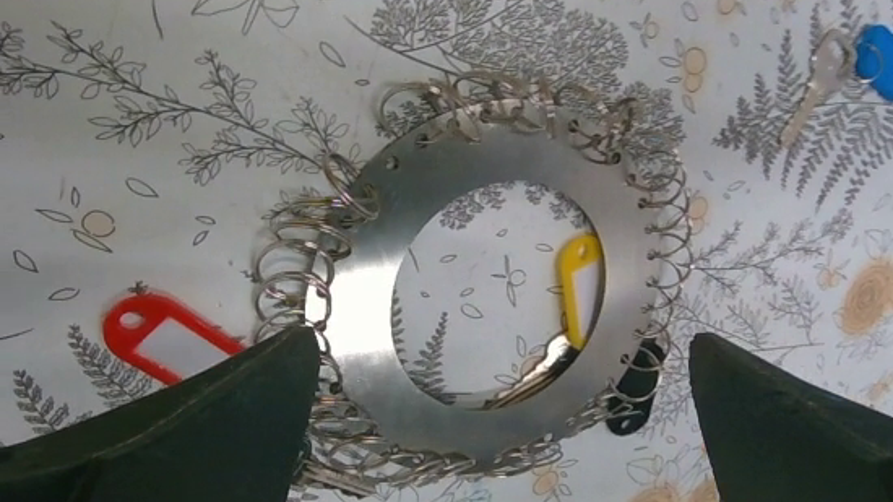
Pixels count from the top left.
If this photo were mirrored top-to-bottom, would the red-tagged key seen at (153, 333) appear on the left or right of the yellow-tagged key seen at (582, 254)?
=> left
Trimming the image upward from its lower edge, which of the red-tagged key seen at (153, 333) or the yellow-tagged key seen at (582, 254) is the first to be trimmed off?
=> the red-tagged key
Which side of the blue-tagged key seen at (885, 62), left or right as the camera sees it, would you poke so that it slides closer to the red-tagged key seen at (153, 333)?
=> right
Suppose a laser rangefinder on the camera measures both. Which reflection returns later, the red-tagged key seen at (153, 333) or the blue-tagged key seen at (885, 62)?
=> the blue-tagged key
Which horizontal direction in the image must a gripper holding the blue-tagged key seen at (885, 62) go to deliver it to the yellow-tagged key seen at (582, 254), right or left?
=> left
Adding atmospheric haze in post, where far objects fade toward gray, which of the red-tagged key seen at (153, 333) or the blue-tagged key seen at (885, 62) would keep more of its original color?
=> the red-tagged key
